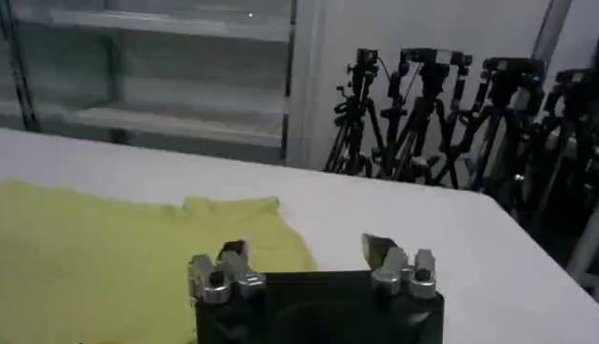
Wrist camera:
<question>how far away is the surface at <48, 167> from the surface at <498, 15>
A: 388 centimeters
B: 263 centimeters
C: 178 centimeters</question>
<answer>C</answer>
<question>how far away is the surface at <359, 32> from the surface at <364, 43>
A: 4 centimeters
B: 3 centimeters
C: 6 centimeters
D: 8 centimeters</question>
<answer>C</answer>
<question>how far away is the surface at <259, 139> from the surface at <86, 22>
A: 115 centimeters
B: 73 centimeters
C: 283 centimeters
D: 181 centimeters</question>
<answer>B</answer>
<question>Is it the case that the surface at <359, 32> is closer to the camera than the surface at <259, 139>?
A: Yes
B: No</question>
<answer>B</answer>
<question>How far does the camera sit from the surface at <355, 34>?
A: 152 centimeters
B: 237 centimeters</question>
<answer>A</answer>
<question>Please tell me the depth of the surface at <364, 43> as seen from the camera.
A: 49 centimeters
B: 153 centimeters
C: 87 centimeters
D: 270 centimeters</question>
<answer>B</answer>
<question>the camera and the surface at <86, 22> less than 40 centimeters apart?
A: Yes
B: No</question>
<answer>B</answer>
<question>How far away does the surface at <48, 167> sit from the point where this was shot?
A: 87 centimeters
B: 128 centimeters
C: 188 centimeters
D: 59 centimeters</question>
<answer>D</answer>
